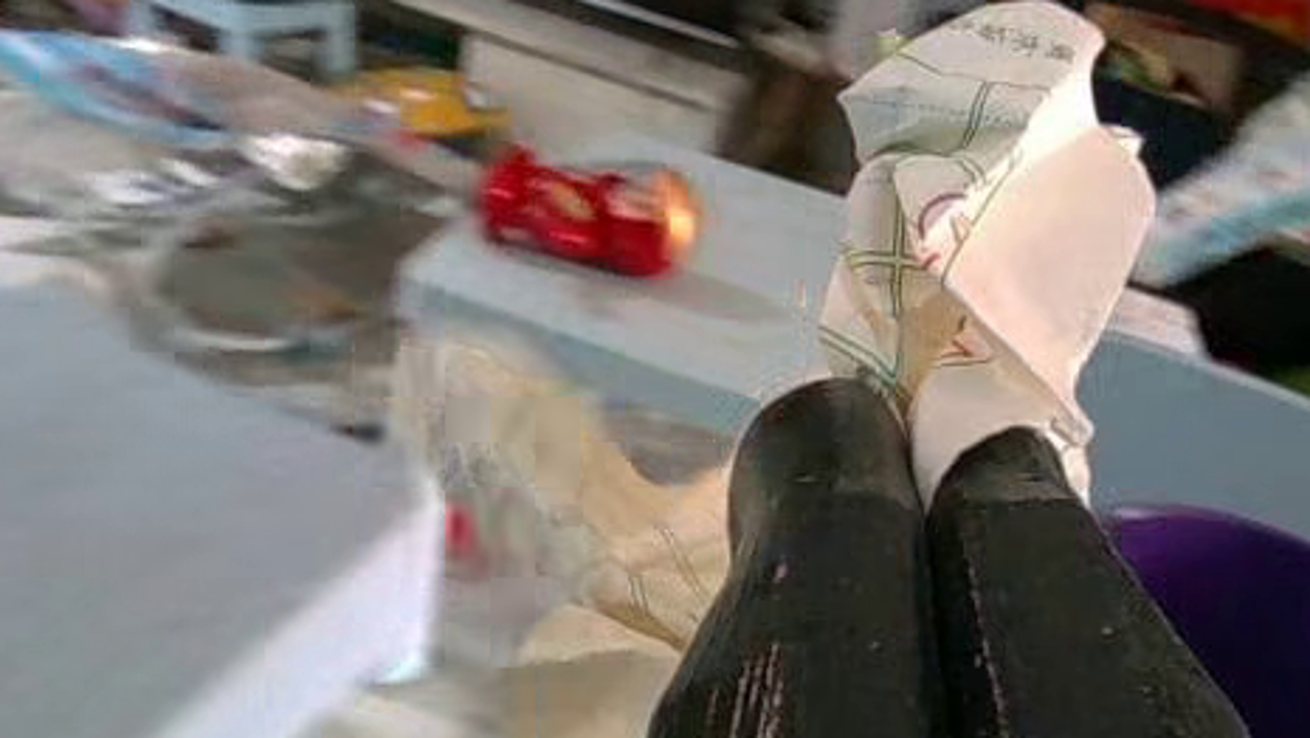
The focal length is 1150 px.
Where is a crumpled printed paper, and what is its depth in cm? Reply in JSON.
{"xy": [990, 215], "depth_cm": 10.7}
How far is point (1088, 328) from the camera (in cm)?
11.2
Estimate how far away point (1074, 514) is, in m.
0.079
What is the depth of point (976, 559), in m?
0.069
